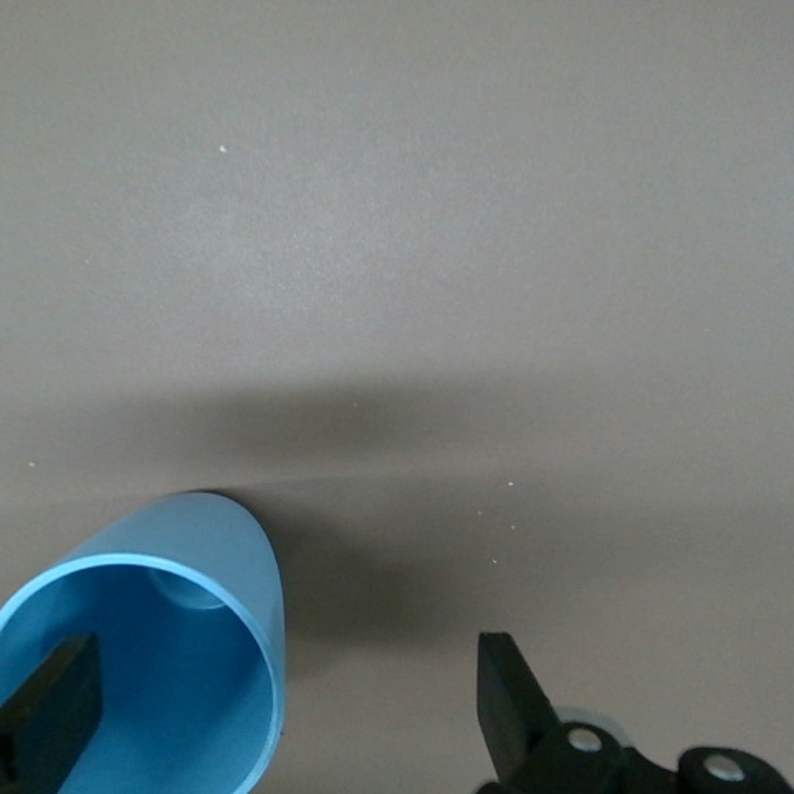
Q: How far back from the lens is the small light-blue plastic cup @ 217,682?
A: 22.7 cm
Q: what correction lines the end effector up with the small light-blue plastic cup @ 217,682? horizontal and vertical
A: left 3.0 cm; down 4.2 cm
